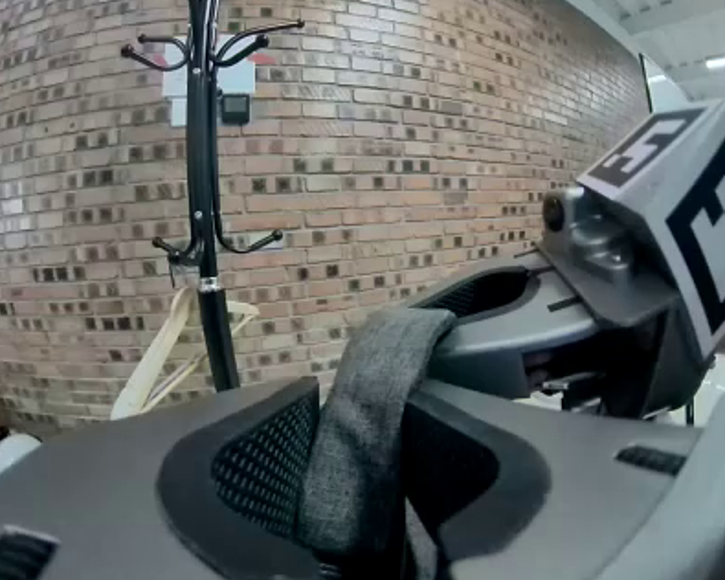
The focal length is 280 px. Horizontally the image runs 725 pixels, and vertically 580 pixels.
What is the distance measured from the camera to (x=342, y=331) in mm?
1001

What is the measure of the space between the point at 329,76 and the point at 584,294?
0.95 metres

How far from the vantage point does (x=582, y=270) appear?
0.345ft

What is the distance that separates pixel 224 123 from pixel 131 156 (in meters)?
0.31

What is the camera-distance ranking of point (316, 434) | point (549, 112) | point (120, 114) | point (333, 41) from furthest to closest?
point (549, 112) > point (333, 41) > point (120, 114) > point (316, 434)

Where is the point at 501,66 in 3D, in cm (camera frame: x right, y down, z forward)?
(64.1, -95.2, 91.4)

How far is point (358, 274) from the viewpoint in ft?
3.15

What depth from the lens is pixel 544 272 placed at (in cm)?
12.5

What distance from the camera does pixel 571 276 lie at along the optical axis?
106mm

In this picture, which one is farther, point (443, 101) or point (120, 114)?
point (443, 101)

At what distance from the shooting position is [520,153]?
106.4 centimetres

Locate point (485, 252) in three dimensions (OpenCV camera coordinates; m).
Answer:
(0.527, -0.150, 1.132)

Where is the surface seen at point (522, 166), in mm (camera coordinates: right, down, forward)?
(736, -537, 1086)

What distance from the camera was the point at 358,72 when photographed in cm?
74.5

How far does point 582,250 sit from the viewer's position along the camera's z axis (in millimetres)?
105

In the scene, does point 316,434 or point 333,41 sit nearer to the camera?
point 316,434

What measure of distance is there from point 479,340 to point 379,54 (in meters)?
1.04

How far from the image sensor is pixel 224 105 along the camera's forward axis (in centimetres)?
64.3

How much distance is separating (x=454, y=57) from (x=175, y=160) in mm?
1089

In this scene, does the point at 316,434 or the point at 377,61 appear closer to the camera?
the point at 316,434

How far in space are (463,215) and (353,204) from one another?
463 millimetres

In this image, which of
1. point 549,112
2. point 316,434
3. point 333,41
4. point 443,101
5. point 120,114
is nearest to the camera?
point 316,434

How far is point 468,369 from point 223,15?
1083 mm
